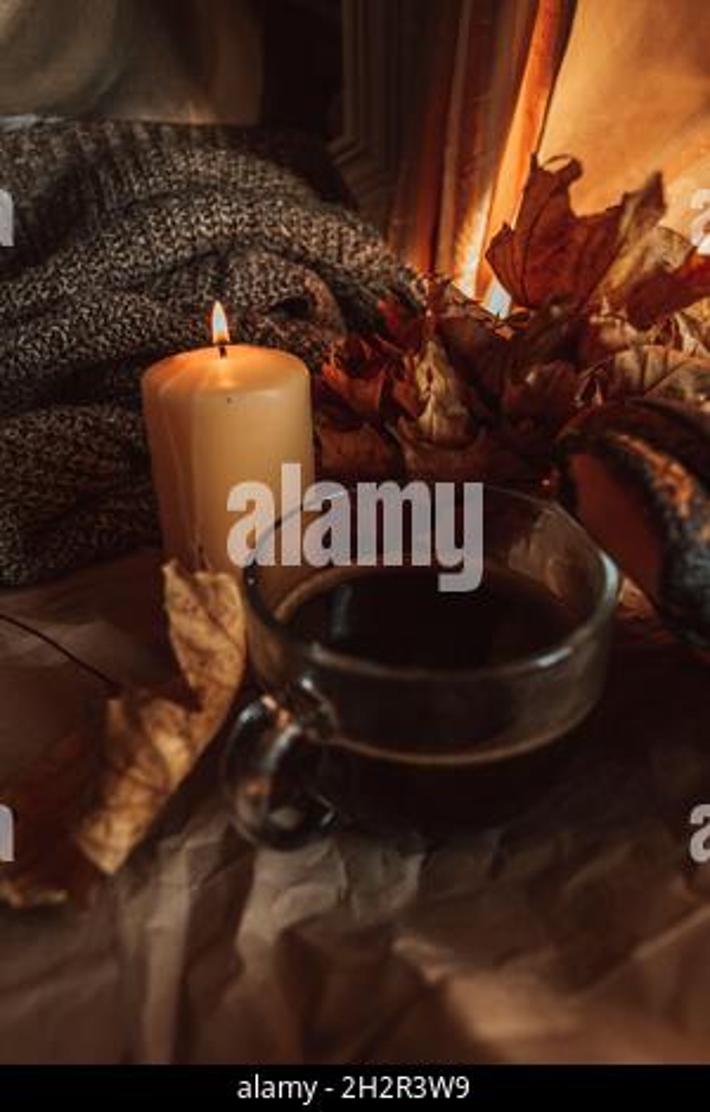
which nearer the clear glass rim or the burning candle at [221, 436]:
The clear glass rim
length of the clear glass rim:
9.3 centimetres
the burning candle at [221, 436] width, estimated:
5.7 centimetres
the glass coffee cup width, estimated:
9.9 centimetres
